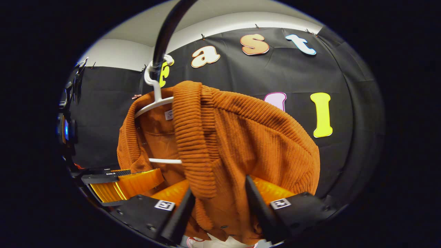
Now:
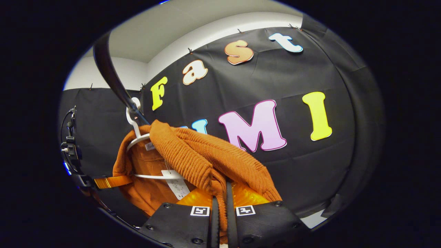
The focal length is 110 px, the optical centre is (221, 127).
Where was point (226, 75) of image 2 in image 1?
[239, 64]
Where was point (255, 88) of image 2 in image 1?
[267, 80]
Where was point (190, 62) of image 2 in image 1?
[201, 47]
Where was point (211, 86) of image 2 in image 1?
[221, 72]
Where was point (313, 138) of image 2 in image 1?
[315, 135]
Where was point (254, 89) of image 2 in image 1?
[266, 80]
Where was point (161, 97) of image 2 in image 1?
[164, 78]
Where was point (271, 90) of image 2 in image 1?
[282, 83]
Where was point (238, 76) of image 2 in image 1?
[251, 67]
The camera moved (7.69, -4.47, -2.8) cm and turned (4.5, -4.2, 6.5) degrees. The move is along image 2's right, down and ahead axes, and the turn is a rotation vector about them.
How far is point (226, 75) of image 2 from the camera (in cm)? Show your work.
Match in image 1: (239, 64)
Lens distortion: too large to triangulate
Depth by eye ≈ 64.3 cm
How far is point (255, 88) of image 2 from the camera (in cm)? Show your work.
Match in image 1: (267, 80)
Lens distortion: too large to triangulate
Depth by eye ≈ 57.3 cm
